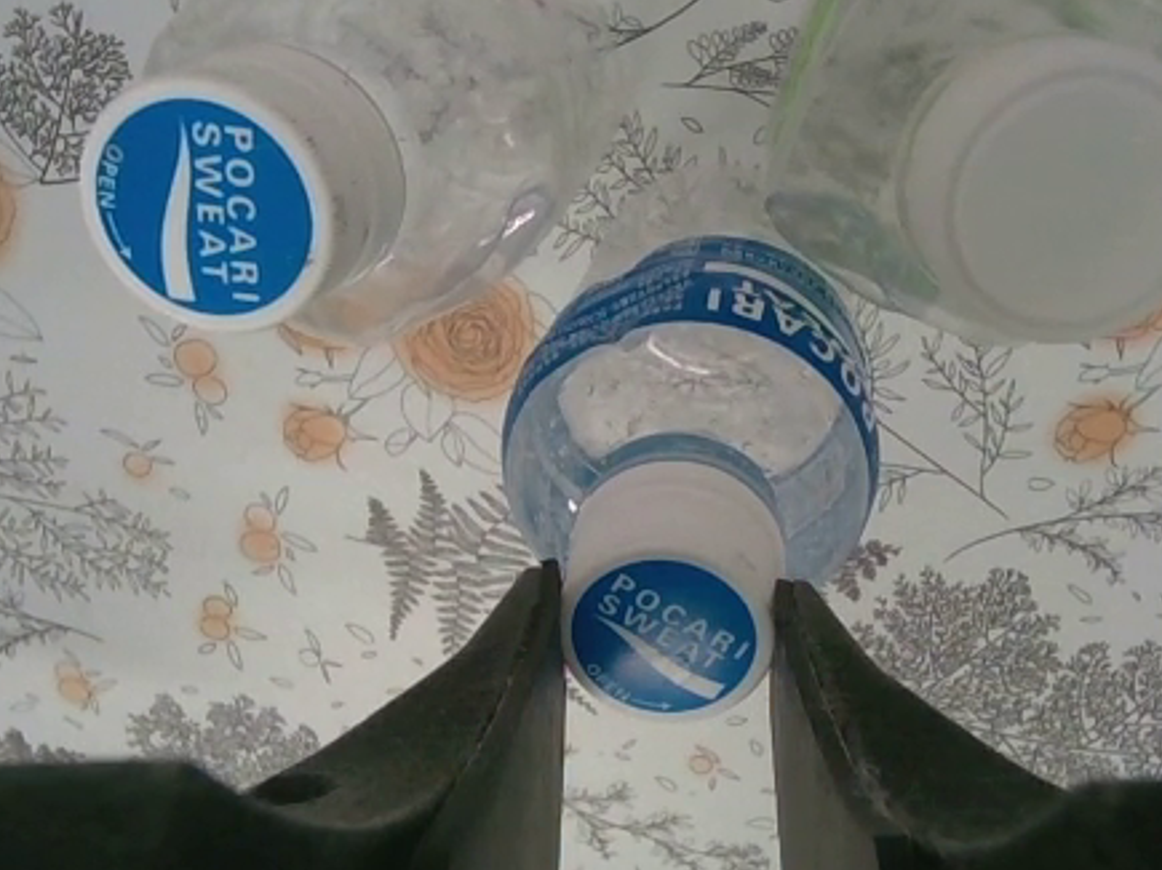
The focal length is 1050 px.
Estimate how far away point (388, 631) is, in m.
0.332
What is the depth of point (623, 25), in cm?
25.5
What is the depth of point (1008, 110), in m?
0.115
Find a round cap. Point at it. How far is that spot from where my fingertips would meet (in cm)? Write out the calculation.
Where the fingertips would meet: at (676, 595), depth ≈ 14.9 cm
Round cap: at (1061, 190), depth ≈ 11.8 cm
Forward = object depth − fingertip depth = 11.8 − 14.9 = -3.1 cm
Right of the fingertips ≈ 4.4 cm
Down from the fingertips ≈ -5.0 cm
Distance = √(forward² + right² + down²) = √((-3.1)² + 4.4² + (-5.0)²) = 7.3 cm
